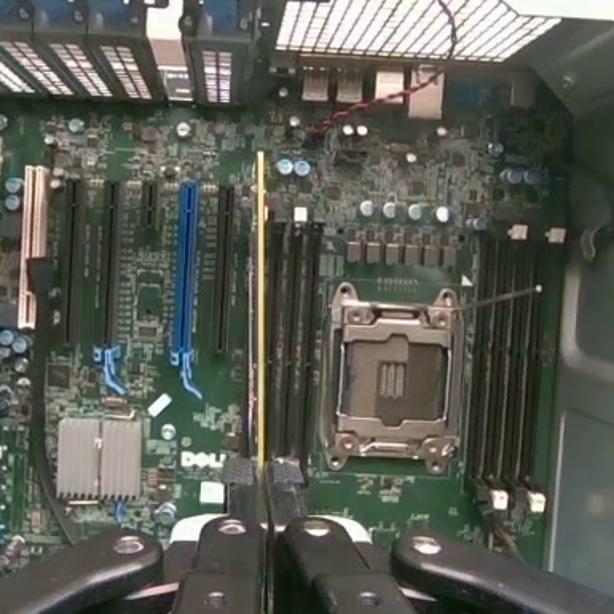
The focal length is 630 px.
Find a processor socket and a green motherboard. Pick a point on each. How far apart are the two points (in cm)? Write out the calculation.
Processor socket: pixel (391, 394), depth ≈ 34.3 cm
Green motherboard: pixel (397, 208), depth ≈ 34.2 cm
Gap across the image ≈ 10.2 cm
Depth gap = 34.3 − 34.2 = 0.1 cm
Total distance = √(gap across the image² + depth gap²) = √(10.2² + 0.1²) = 10.2 cm
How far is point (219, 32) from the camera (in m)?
0.233
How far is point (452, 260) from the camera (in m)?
0.337
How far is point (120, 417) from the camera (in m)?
0.342
